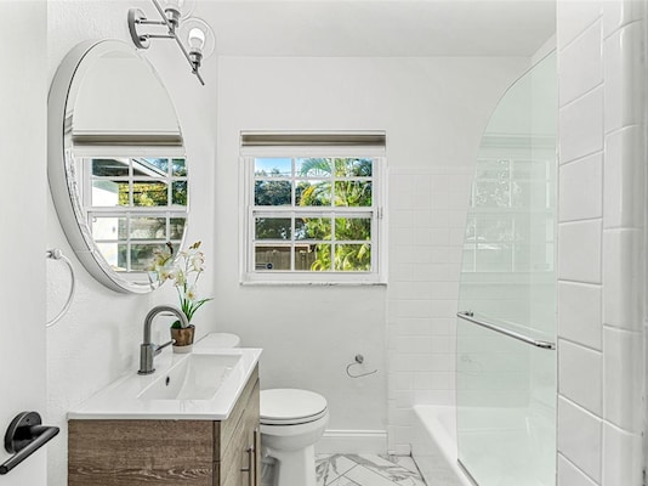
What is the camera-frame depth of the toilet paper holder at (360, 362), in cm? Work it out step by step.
Opposite edges: (355, 354), (375, 373)
Actual span parallel to the image plane ~ 17.9 cm
Apparent span = sqrt((375 - 355)**2 + (373 - 354)**2) = 28 px
Focal length ~ 420 px
Depth = focal length * actual span / apparent span = 420 * 17.9 / 28 = 268.5 cm
